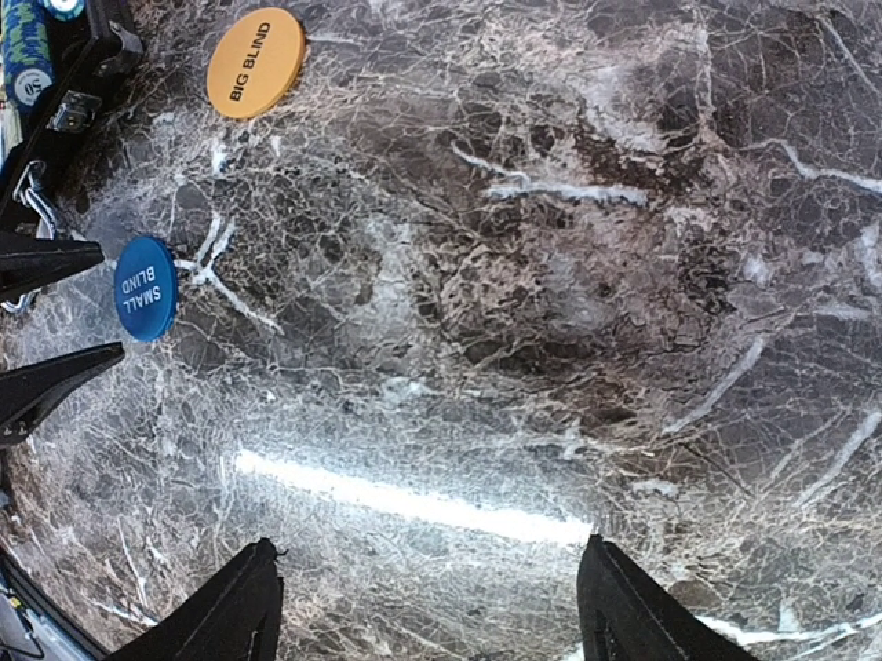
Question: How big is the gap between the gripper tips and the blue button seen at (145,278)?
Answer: approx 17.8 cm

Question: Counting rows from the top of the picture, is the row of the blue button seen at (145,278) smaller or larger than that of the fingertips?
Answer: smaller

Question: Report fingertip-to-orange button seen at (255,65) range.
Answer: roughly 18.2 cm

